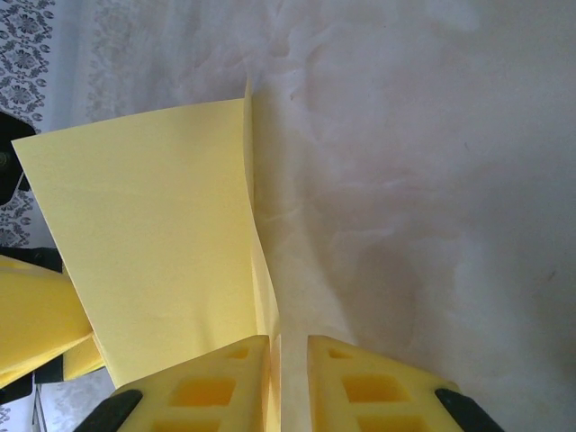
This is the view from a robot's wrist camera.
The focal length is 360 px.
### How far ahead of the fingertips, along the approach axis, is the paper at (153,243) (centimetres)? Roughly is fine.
I'd say 3 cm.

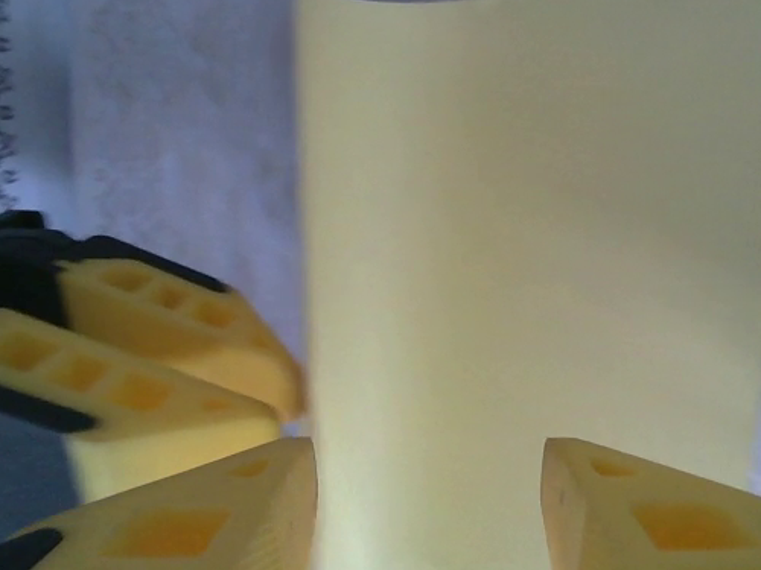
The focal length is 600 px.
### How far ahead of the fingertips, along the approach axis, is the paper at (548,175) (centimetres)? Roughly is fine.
I'd say 6 cm.

